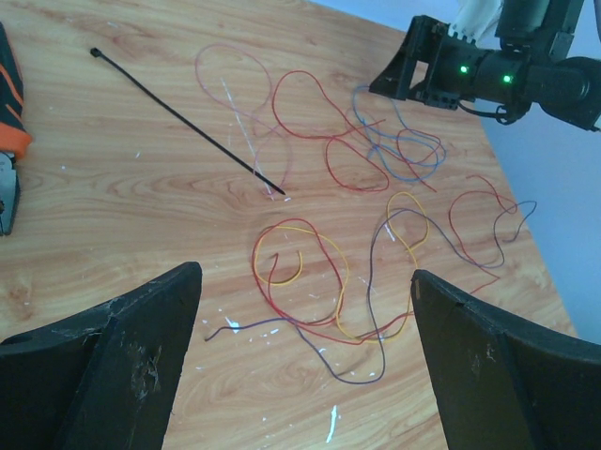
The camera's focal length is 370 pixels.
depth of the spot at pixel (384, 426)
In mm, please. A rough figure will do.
388 mm.
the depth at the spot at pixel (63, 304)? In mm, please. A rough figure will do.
283 mm.
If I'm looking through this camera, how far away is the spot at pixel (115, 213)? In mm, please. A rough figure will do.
327 mm.
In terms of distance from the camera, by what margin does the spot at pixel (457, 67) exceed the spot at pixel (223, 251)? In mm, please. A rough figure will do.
71 mm.
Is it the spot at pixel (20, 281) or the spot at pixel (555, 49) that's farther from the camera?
The spot at pixel (555, 49).
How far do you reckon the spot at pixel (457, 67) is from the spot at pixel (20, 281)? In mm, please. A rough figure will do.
491 mm.
